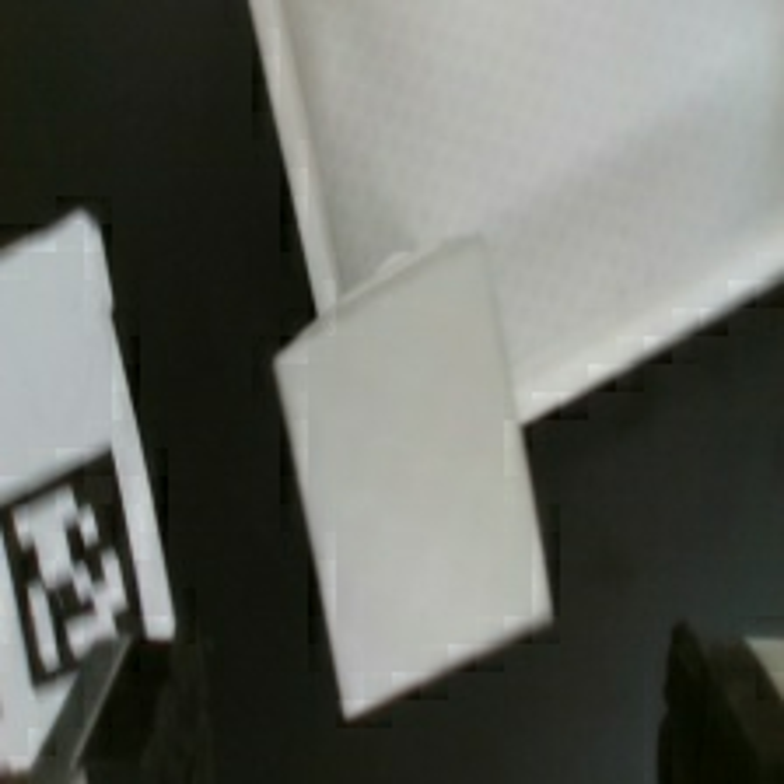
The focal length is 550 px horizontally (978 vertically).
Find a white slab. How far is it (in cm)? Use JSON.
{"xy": [414, 474], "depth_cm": 7.7}
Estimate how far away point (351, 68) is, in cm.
19.8
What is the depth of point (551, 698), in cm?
21.7
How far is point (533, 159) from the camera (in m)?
0.20
